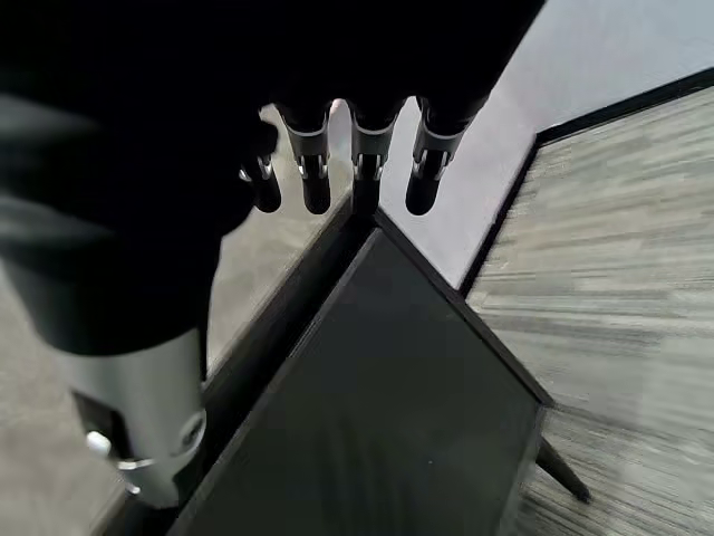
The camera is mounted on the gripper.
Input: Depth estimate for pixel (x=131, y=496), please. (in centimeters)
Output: Approximately 22.3 cm.
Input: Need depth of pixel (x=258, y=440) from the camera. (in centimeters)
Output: Approximately 26.0 cm.
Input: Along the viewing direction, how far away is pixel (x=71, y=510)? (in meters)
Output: Approximately 0.214 m.
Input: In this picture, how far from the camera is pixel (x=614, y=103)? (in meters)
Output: Approximately 1.014 m.
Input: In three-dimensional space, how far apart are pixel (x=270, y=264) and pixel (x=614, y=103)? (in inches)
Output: Approximately 48.6 in.
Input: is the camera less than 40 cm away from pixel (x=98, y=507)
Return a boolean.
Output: True
